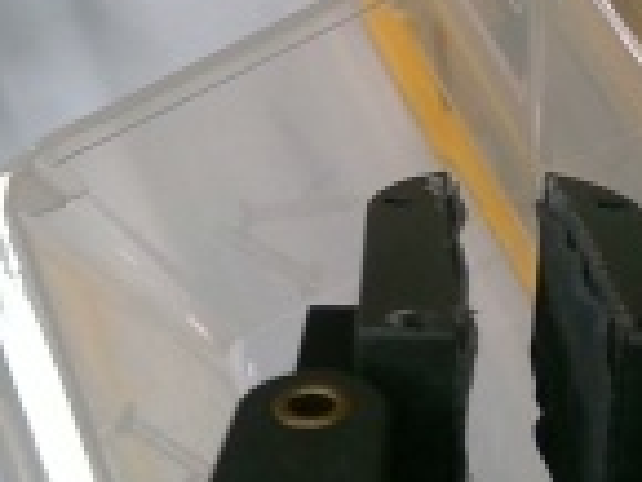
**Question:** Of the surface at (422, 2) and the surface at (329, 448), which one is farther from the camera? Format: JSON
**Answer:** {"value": "surface at (422, 2)"}

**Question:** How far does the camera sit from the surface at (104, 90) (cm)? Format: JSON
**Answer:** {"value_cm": 46.8}

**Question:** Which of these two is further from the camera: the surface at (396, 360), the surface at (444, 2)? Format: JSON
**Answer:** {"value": "surface at (444, 2)"}

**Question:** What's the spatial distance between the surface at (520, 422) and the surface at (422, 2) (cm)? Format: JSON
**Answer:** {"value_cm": 28.4}

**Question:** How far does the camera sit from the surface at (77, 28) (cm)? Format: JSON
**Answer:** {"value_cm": 48.2}

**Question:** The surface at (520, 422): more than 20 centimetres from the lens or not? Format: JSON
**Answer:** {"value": true}

